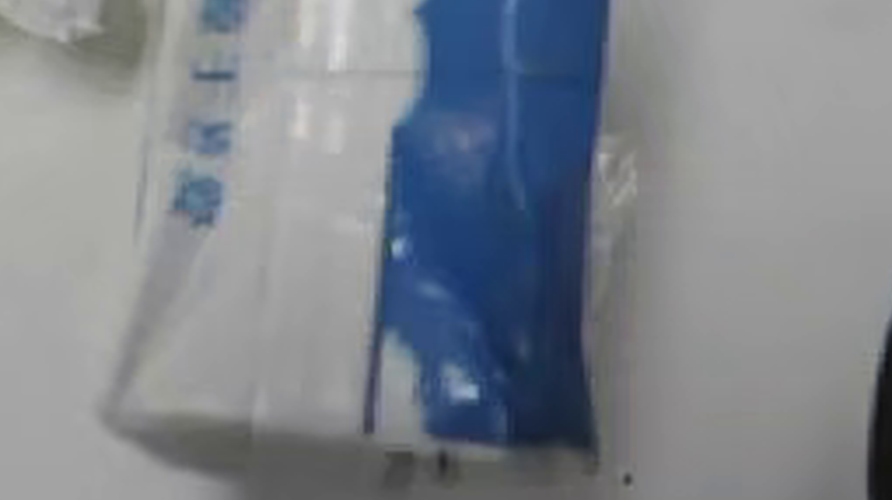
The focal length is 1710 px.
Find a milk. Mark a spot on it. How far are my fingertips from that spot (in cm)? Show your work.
Where the fingertips would meet: pixel (403, 394), depth ≈ 12.1 cm
Milk: pixel (376, 99), depth ≈ 11.6 cm
Forward = object depth - fingertip depth = 11.6 - 12.1 = -0.5 cm
Right of the fingertips ≈ -0.2 cm
Down from the fingertips ≈ -2.1 cm
Straight-line distance = sqrt(forward^2 + right^2 + down^2) = sqrt((-0.5)^2 + (-0.2)^2 + (-2.1)^2) = 2.2 cm
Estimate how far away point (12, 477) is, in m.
0.212
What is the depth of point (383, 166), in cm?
11.5
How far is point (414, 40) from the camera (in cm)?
11.7
